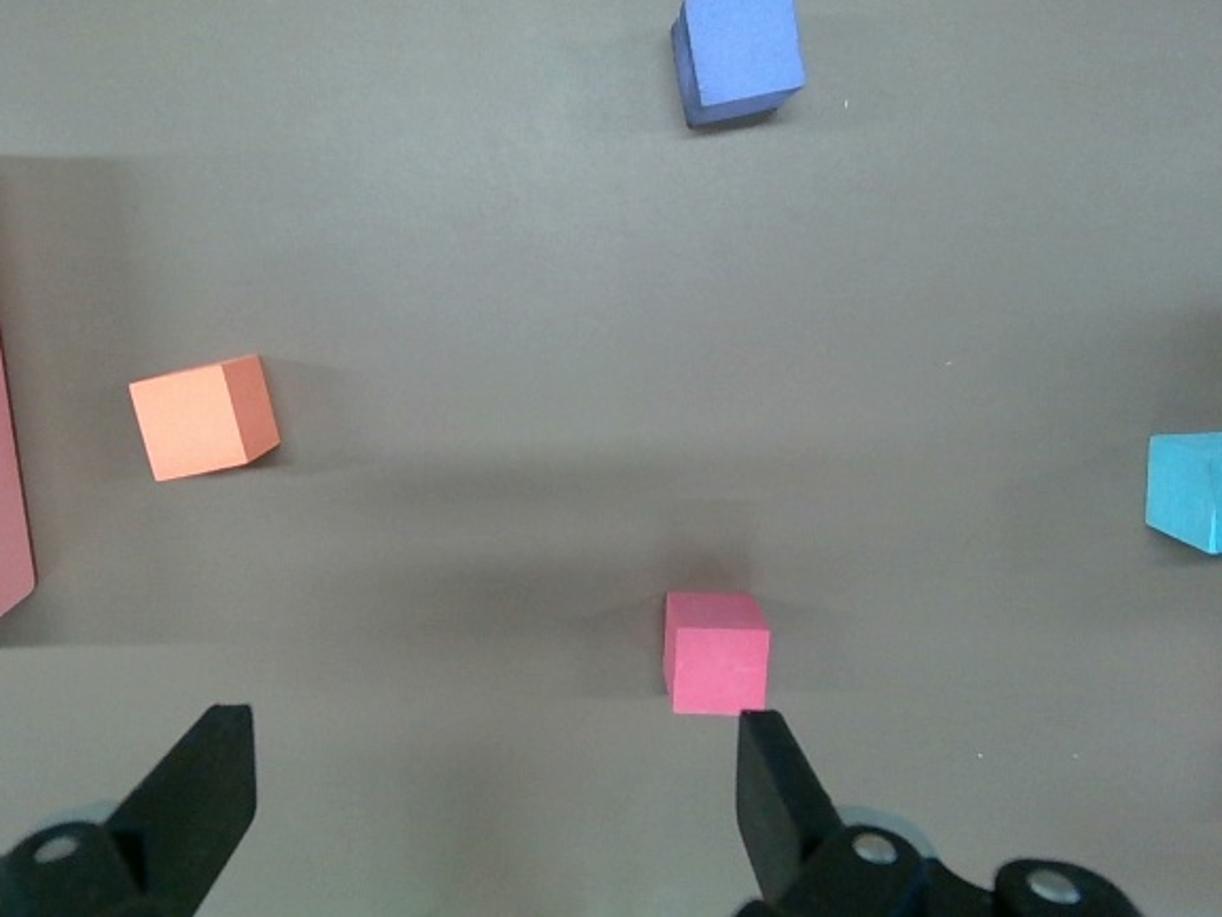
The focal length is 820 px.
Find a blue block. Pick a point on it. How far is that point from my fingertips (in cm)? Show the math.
Where the fingertips would meet: at (499, 728), depth ≈ 16.4 cm
Blue block: at (1191, 488), depth ≈ 51.2 cm
Ahead = object depth - fingertip depth = 51.2 - 16.4 = 34.8 cm
Right of the fingertips ≈ 41.3 cm
Down from the fingertips ≈ -1.8 cm
Total distance = sqrt(ahead^2 + right^2 + down^2) = sqrt(34.8^2 + 41.3^2 + (-1.8)^2) = 54.0 cm
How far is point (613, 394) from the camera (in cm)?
54.5
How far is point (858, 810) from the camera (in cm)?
59.4
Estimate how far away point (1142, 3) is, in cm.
49.4
